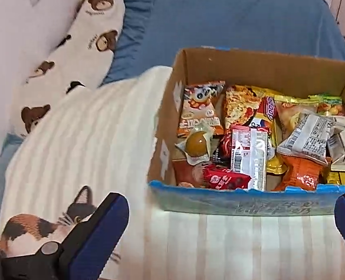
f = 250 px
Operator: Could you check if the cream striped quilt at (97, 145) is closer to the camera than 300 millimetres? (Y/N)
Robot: N
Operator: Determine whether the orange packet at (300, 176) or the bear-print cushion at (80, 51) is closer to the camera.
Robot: the orange packet
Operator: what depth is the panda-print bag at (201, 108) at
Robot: roughly 423 millimetres
